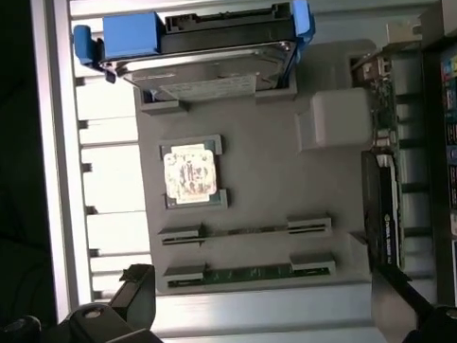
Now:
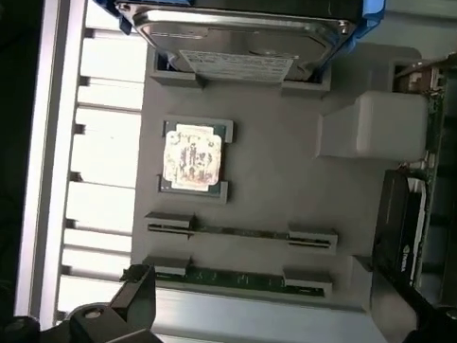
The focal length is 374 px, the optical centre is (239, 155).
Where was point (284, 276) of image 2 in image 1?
[291, 262]
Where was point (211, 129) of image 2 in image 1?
[202, 145]
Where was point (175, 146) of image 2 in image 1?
[173, 166]
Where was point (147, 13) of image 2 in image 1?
[126, 66]
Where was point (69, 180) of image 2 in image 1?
[86, 214]
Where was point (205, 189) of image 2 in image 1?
[207, 199]
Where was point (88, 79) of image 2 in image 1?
[86, 122]
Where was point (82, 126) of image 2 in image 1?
[89, 164]
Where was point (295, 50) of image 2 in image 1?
[254, 69]
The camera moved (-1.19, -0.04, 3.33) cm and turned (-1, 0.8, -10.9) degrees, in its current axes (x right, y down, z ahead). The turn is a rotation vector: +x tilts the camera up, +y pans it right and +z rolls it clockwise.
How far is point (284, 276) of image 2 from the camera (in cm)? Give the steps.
In image 1: (291, 262)
Lens distortion: small
Without the rotation = (291, 262) rotated by (1, -0.8, 10.9) degrees = (265, 262)
Shift in x = 265 - 284 = -19 px
Pixels from centre = 265 - 239 = 26 px
Depth = (focal length · move right - pixels from centre · move ahead) / shift = (374 · (-1.19) - 26 · 3.33) / (-19) = (-445.06 - 86.58) / (-19) = -531.64 / (-19) = 28.0 cm
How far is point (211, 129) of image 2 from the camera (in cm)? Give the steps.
In image 1: (202, 145)
Lens distortion: small
Without the rotation = (202, 145) rotated by (1, -0.8, 10.9) degrees = (200, 131)
Shift in x = 200 - 211 = -11 px
Pixels from centre = 200 - 239 = -39 px
Depth = (focal length · move right - pixels from centre · move ahead) / shift = (374 · (-1.19) - (-39) · 3.33) / (-11) = (-445.06 - (-129.87)) / (-11) = -315.19 / (-11) = 28.7 cm
